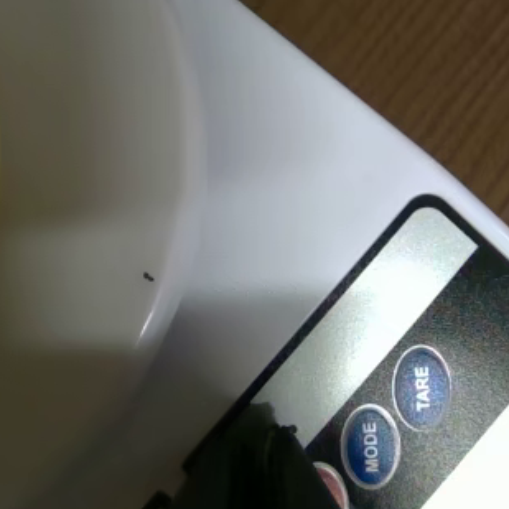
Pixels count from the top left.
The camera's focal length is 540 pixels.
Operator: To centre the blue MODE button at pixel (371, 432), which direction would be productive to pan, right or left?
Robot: right
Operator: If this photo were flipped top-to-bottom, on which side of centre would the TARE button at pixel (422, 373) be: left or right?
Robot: right
